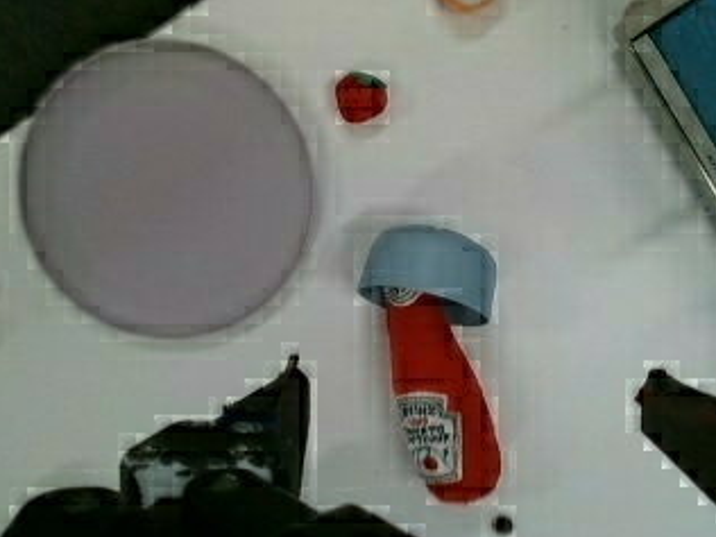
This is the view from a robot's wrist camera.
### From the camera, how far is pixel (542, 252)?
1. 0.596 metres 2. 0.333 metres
1.

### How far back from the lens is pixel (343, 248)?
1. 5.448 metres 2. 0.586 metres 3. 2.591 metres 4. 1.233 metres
2.

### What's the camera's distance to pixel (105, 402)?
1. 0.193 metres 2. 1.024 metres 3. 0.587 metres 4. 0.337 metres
3.

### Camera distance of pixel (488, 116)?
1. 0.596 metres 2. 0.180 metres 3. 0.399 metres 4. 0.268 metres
1.

